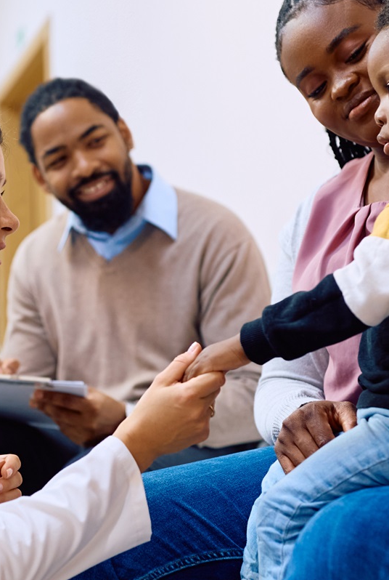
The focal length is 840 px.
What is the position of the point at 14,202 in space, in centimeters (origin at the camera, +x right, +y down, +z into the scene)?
(-86, -42, 400)

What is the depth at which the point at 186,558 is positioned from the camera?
1.09 metres

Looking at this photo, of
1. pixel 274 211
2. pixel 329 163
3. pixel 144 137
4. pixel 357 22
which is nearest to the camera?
pixel 357 22

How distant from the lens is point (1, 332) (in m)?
4.08

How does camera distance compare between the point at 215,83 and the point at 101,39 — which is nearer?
the point at 215,83

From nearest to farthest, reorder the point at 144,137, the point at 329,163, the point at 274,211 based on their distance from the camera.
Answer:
the point at 329,163, the point at 274,211, the point at 144,137

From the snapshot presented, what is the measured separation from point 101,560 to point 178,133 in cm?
144

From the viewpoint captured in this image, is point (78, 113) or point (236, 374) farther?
point (78, 113)

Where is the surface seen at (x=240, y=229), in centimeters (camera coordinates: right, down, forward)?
(10, -13, 183)

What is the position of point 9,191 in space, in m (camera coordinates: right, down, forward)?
(-0.87, -0.46, 3.92)

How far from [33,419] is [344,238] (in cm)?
89

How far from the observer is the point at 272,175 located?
5.98 ft

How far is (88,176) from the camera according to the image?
6.73 feet

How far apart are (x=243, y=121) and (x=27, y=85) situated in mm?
2293

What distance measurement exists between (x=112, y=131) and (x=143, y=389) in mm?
672

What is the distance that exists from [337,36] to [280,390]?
0.50 metres

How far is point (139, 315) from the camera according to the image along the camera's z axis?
188 cm

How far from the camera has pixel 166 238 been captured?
192 cm

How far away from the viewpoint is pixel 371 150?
50.9 inches

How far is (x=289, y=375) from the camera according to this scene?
1.23 meters

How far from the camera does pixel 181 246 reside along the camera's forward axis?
188cm

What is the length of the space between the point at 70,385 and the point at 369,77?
0.78m

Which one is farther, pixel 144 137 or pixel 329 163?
pixel 144 137
